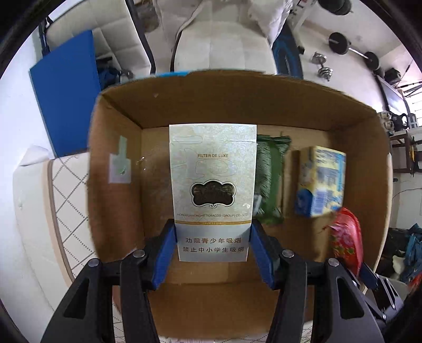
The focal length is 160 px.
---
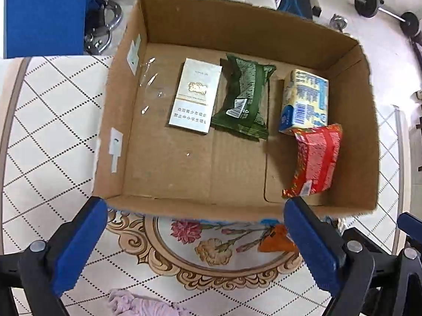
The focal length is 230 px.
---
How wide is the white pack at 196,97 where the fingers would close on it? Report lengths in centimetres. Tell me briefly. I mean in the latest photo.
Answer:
Best guess: 5.3 cm.
